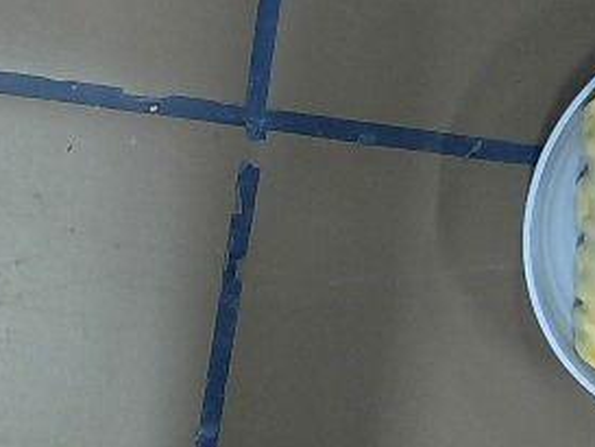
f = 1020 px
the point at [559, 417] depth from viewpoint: 21 inches
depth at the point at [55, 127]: 18 inches
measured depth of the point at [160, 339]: 19 inches
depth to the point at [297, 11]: 18 inches
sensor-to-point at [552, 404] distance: 21 inches
